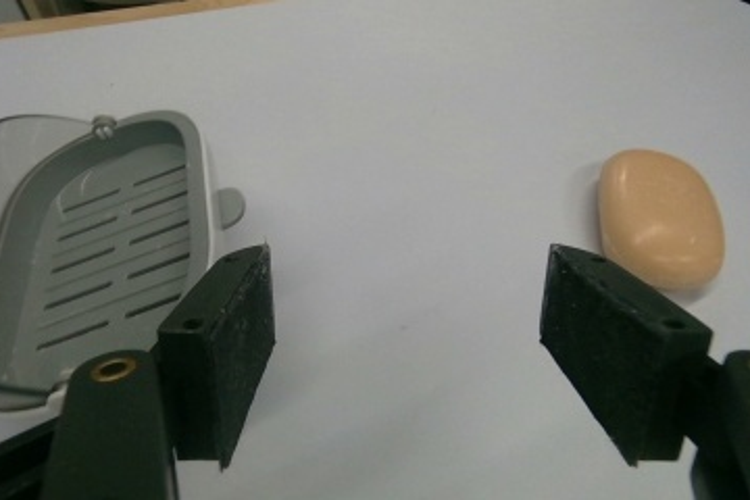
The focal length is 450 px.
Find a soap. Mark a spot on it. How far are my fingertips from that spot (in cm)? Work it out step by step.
Where the fingertips would meet: pixel (399, 280), depth ≈ 11.4 cm
Soap: pixel (663, 234), depth ≈ 20.9 cm
Forward = object depth - fingertip depth = 20.9 - 11.4 = 9.5 cm
Right of the fingertips ≈ 13.1 cm
Down from the fingertips ≈ -1.5 cm
Straight-line distance = sqrt(forward^2 + right^2 + down^2) = sqrt(9.5^2 + 13.1^2 + (-1.5)^2) = 16.3 cm
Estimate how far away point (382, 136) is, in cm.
27.9
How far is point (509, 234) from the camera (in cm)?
23.4
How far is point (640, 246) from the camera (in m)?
0.209
